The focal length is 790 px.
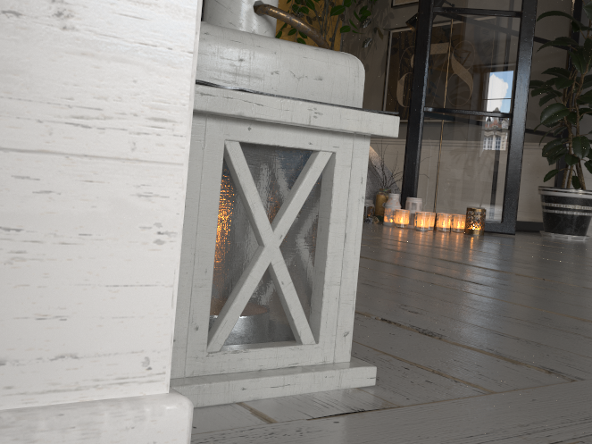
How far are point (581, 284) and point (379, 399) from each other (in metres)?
1.49

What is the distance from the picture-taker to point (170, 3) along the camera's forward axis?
558 mm

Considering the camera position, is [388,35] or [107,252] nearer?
[107,252]

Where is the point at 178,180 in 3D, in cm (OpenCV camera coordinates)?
(-8, -3, 58)

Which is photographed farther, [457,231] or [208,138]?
[457,231]

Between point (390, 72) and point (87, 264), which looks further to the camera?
point (390, 72)

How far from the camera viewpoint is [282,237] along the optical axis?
0.88 m

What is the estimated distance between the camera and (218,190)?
0.82m

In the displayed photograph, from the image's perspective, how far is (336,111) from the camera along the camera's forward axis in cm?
87

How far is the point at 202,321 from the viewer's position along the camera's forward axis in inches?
32.6

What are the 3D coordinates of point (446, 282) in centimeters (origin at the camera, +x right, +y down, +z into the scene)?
(38, 15, 200)

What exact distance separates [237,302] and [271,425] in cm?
15

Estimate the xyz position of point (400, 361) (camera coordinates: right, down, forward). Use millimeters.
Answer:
(144, 192, 1088)

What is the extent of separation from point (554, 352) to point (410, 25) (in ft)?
13.3

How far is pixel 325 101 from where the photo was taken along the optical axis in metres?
0.90

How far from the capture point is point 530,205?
496 centimetres

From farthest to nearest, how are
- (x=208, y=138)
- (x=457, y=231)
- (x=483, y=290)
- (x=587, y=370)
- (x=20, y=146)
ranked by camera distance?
(x=457, y=231), (x=483, y=290), (x=587, y=370), (x=208, y=138), (x=20, y=146)

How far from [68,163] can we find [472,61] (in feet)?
13.1

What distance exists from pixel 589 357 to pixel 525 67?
326 centimetres

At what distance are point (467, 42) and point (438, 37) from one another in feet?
0.53

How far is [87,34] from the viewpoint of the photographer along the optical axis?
0.53m

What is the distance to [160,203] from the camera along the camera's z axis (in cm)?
57

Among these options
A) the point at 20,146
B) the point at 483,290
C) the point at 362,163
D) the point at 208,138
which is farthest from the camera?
the point at 483,290
